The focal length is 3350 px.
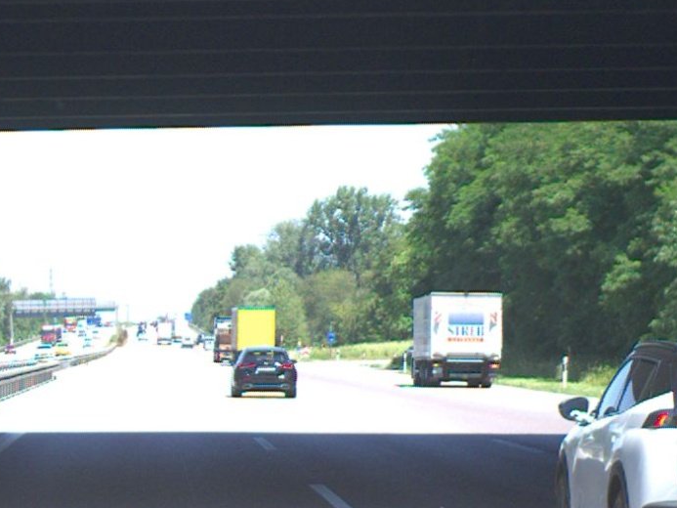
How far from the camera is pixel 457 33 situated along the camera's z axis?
4133 cm

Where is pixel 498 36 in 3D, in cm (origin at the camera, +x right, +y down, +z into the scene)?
(197, -265, 4136)

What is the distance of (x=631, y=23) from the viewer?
41.5m

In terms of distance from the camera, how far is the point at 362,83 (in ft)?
153

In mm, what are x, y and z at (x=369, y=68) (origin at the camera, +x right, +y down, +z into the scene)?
(407, -2413, 44023)

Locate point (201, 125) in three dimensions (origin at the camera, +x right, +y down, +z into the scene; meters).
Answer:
(-2.12, -1.99, 52.10)

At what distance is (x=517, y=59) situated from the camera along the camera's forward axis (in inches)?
1740

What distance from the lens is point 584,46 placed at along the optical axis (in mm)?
41741

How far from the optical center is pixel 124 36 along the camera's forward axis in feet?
134

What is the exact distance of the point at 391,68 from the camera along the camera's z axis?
44.0 meters

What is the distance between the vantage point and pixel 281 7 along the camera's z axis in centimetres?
3767

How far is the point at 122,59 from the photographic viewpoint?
4360 centimetres
